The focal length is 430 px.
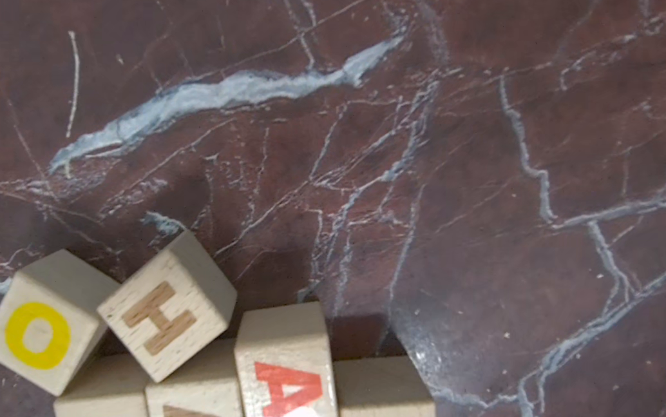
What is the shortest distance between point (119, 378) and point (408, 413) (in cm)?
9.6

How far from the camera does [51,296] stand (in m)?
0.12

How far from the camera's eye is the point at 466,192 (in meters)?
0.16

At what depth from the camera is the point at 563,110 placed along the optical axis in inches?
6.47

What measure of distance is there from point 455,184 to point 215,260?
0.09 metres

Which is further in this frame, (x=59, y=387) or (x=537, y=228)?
(x=537, y=228)

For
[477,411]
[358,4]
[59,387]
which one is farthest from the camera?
[477,411]

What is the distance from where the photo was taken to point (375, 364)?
0.16 m

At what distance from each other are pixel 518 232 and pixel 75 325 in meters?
0.15

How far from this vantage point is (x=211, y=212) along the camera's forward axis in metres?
0.15

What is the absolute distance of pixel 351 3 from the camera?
5.95 inches

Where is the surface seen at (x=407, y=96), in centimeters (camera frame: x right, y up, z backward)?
(2.5, 3.6, -15.7)

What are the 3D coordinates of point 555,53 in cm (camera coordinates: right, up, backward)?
(7.5, 5.0, -16.1)

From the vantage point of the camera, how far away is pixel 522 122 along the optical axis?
0.16m

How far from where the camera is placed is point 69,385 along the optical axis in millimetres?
138

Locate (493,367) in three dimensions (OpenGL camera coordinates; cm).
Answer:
(6.0, -5.7, -17.5)

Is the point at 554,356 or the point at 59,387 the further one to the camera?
the point at 554,356

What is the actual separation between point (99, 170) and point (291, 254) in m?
0.08

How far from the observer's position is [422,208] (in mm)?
163

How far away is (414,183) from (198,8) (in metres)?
0.10

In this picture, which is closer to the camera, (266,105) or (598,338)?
(266,105)

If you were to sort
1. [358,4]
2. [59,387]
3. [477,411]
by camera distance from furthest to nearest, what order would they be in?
[477,411]
[358,4]
[59,387]

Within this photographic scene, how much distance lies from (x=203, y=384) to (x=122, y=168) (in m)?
0.08
